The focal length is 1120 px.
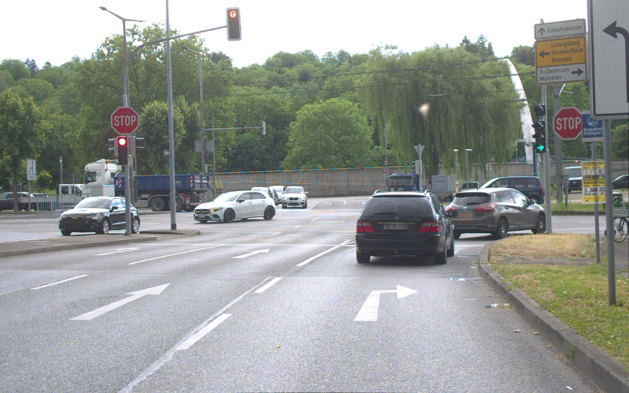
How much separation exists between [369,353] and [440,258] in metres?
14.6

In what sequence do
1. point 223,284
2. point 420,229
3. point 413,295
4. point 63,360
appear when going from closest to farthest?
point 63,360 < point 413,295 < point 223,284 < point 420,229

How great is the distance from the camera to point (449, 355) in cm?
1002

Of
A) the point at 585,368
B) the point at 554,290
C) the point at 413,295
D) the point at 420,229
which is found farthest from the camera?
the point at 420,229

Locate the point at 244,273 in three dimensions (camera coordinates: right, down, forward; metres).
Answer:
(-1.19, 1.41, 19.63)

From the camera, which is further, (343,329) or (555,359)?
(343,329)

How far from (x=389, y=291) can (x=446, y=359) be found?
6.32 meters

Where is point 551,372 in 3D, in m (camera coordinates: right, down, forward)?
(1.93, 1.45, 9.07)

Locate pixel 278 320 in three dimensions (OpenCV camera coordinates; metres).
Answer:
(-0.38, 1.42, 12.62)

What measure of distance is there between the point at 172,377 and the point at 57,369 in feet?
3.33

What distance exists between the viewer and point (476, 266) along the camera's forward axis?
21.9 m

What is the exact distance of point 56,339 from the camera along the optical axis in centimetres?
1099

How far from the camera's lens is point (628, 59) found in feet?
38.0

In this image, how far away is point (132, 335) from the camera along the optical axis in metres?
11.3

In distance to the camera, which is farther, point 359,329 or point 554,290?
point 554,290

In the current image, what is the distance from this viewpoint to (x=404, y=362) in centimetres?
950

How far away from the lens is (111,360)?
9674 mm

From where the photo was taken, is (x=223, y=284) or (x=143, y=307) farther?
(x=223, y=284)

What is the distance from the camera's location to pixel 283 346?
10.5 m

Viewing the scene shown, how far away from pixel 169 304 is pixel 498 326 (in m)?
4.42

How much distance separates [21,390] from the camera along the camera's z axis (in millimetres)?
8256

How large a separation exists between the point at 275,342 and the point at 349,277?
828cm

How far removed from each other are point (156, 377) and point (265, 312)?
4.56 meters
